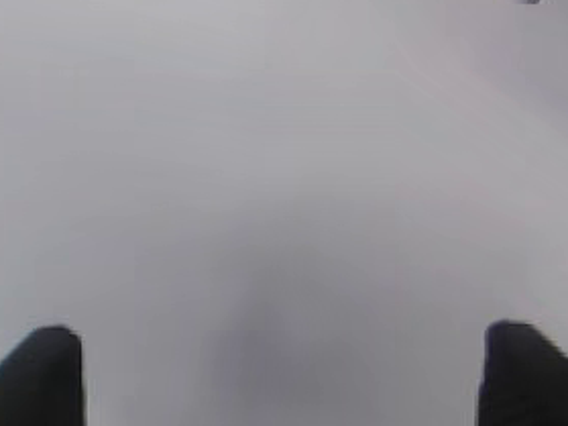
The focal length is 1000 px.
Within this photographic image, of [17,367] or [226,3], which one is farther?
[226,3]

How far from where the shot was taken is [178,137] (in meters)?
0.291

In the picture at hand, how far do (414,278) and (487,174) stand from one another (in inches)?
1.54

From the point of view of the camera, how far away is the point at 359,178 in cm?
30.2

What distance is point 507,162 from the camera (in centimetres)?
30.9

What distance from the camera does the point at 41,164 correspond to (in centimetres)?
28.7

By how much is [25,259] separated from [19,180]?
0.077 ft

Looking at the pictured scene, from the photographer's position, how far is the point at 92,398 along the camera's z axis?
302mm

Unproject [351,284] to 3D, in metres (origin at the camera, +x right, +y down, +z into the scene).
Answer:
(0.020, 0.022, 0.308)

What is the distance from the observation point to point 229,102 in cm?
29.1

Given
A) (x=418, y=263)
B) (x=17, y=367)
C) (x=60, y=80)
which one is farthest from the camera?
(x=418, y=263)

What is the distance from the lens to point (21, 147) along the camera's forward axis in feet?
0.935

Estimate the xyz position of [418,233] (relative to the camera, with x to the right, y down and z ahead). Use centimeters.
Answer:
(4.1, 0.6, 30.9)

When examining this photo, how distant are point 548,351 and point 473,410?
0.717 ft

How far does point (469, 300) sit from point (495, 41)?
0.080 metres

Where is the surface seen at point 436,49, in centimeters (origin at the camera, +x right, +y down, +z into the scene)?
(4.6, -4.9, 29.8)

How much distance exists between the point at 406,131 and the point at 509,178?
0.119ft

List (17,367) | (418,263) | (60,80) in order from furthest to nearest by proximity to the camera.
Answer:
(418,263), (60,80), (17,367)

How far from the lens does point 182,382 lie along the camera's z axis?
30.6cm

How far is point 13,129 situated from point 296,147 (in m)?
0.082

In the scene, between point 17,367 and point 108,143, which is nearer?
point 17,367

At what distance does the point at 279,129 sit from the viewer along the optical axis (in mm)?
295
